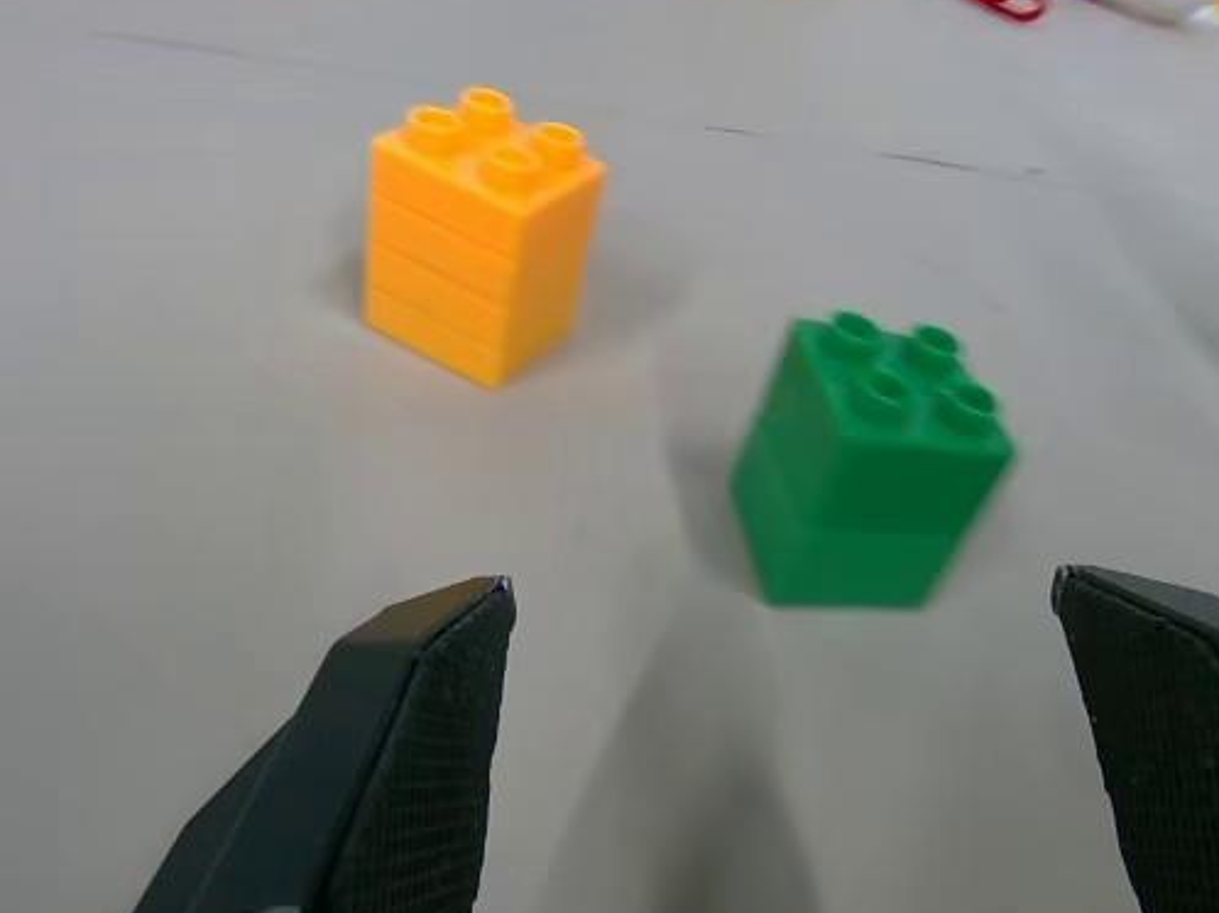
true distance the yellow-orange cube at pixel (480, 238) to the green cube at pixel (870, 463) (centimeters) = 7.8
the green cube at pixel (870, 463) depth from viewpoint (centimeters) = 14.4
the yellow-orange cube at pixel (480, 238)_width (centimeters) = 4.0
the yellow-orange cube at pixel (480, 238) depth value (centimeters) = 16.5
